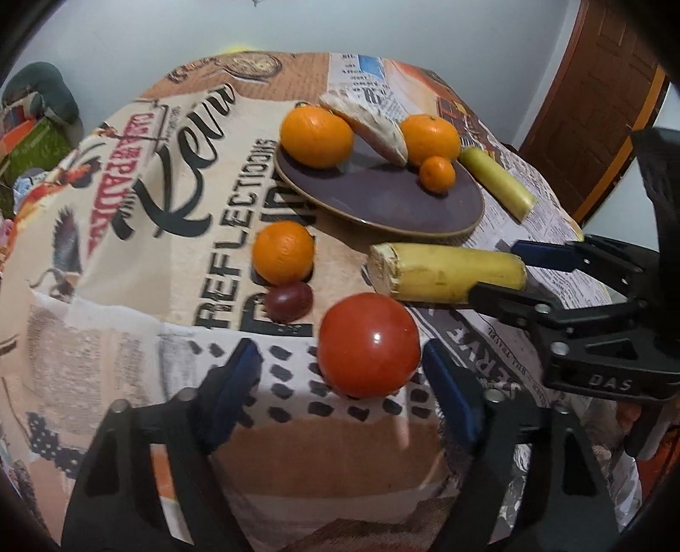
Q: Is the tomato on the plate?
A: No, the tomato is on the tablecloth.
Q: Please tell me the depth of the dark red grape @ 289,301 as seen from the camera. I need it in centimetres.
A: 14
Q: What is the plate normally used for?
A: Holding or serving food
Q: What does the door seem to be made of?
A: Brown wood
